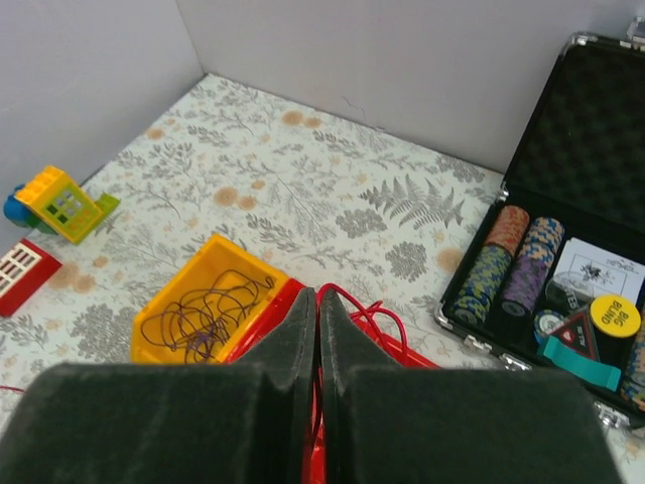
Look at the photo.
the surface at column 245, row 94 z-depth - 77.0 cm
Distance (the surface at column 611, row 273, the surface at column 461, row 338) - 19.9 cm
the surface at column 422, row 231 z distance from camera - 56.7 cm
